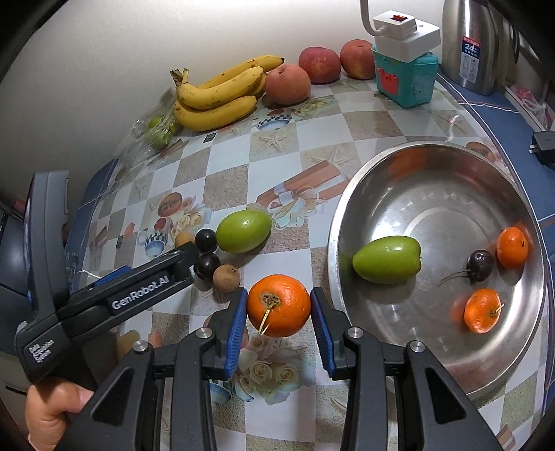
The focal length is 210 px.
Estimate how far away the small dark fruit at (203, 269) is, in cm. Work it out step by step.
True span ≈ 2.8 cm
Edges: (199, 278), (213, 253)
Apparent span = √((213 - 199)² + (278 - 253)²) = 29 px
Distance = focal length · true span / apparent span = 210 · 2.8 / 29 = 20.3 cm
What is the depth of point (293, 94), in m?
0.261
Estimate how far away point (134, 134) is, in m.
0.410
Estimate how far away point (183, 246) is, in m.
0.165
